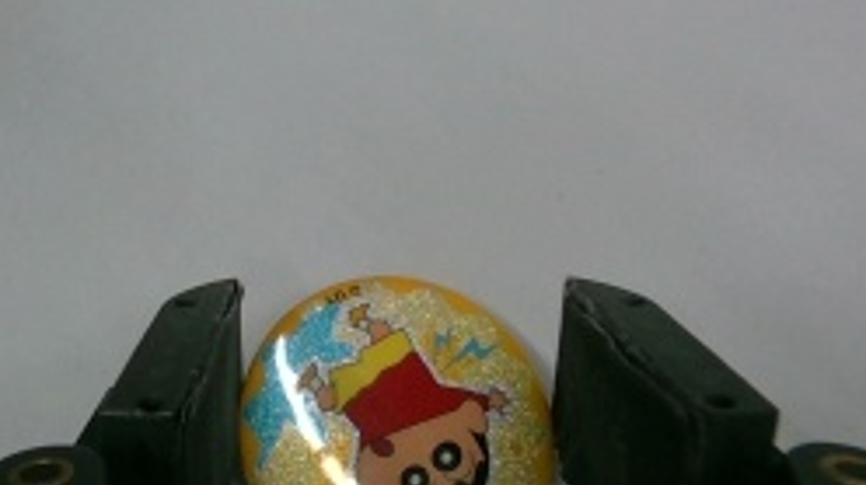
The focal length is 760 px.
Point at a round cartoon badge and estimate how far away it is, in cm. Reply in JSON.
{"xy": [396, 441], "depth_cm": 8.7}
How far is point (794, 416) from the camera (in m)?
0.112
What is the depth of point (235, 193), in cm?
13.2
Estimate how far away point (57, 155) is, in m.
0.137
